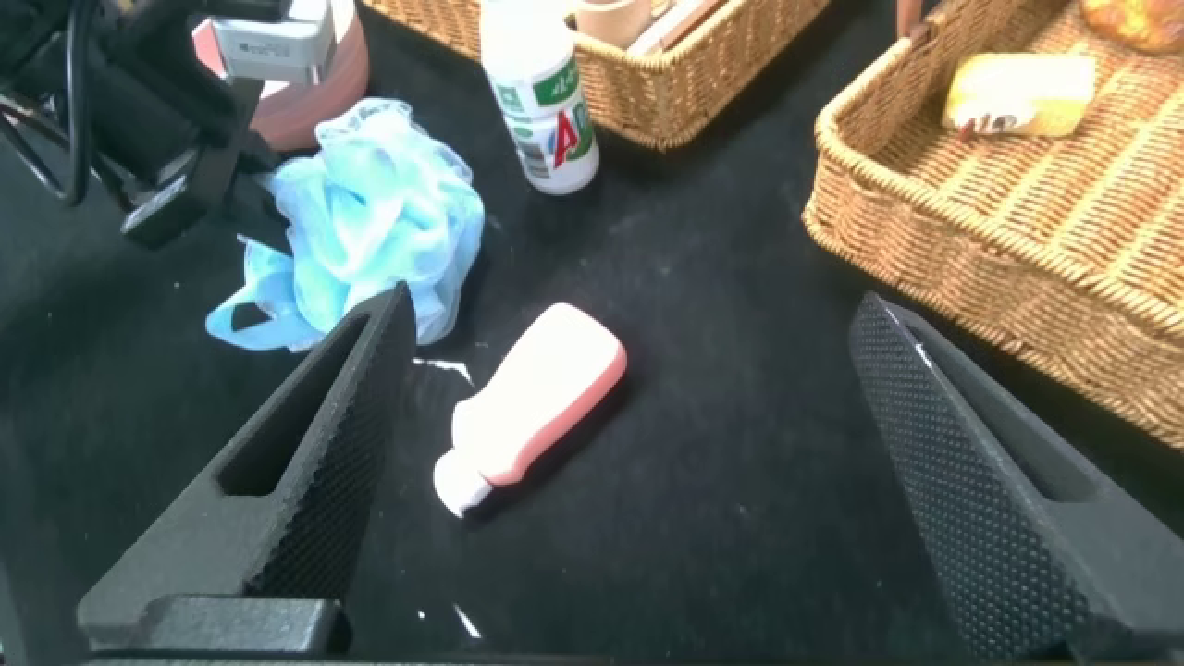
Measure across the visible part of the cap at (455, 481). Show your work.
True size ≈ 3.0 cm
Edge pixels: (436, 461), (477, 504)
Apparent size = √((477 − 436)² + (504 − 461)²) = 59 px
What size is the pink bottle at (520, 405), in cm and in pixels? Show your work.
True size ≈ 11.6 cm
Edge pixels: (436, 490), (601, 326)
Apparent size = √((601 − 436)² + (490 − 326)²) = 233 px
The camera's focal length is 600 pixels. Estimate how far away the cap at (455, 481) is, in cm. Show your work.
Distance from the camera = focal length × true size ÷ apparent size = 600 × 3.0 ÷ 59 = 30.5 cm
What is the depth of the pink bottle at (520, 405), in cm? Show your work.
Distance from the camera = focal length × true size ÷ apparent size = 600 × 11.6 ÷ 233 = 29.9 cm
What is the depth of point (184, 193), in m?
0.269
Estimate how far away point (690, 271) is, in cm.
34.6
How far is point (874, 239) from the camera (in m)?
0.303
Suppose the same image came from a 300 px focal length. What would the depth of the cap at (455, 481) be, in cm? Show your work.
Distance from the camera = focal length × true size ÷ apparent size = 300 × 3.0 ÷ 59 = 15.3 cm
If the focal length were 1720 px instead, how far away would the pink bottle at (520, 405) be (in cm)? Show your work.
Distance from the camera = focal length × true size ÷ apparent size = 1720 × 11.6 ÷ 233 = 85.6 cm
